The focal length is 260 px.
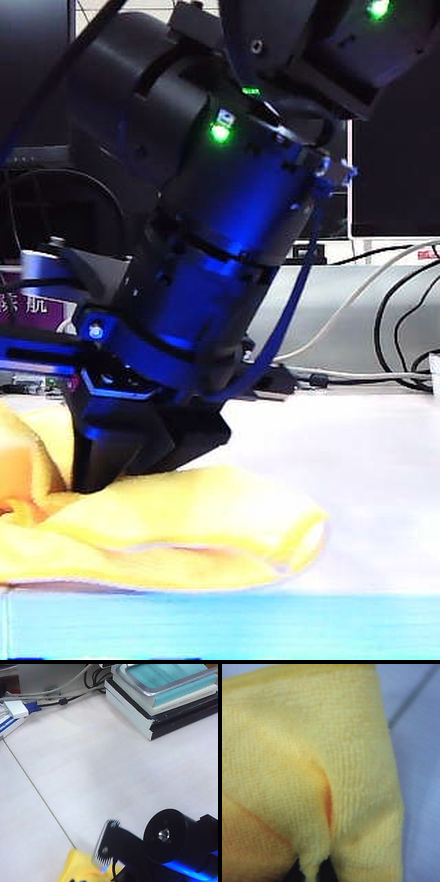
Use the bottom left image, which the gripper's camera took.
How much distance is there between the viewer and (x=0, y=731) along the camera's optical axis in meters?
0.614

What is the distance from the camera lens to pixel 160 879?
0.355 metres

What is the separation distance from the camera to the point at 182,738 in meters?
0.725

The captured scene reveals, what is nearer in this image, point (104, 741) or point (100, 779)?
point (100, 779)

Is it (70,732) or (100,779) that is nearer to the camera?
(100,779)

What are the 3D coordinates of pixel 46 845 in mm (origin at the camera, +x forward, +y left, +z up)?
(477, 114, -132)

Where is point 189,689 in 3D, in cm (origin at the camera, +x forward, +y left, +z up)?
(72.7, -21.7, 22.5)

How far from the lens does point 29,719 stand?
0.684 meters

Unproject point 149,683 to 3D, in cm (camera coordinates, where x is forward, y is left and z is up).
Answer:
(68.7, -10.3, 23.0)

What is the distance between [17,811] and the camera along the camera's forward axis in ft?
1.680

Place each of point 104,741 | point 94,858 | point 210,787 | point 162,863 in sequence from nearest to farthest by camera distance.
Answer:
point 162,863 → point 94,858 → point 210,787 → point 104,741

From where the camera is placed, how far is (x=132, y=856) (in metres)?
0.363

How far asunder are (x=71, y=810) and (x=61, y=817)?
2.5 cm

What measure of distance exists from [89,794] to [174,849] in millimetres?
313

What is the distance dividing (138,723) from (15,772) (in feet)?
1.115

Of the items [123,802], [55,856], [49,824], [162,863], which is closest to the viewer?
[162,863]

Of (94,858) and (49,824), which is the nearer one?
(94,858)

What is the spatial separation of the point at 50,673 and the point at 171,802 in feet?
1.495

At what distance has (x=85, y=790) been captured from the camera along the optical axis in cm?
56.6

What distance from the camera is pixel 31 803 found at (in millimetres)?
528

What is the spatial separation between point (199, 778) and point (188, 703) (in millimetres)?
230

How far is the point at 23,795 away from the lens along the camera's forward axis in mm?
537

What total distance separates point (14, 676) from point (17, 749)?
219 millimetres
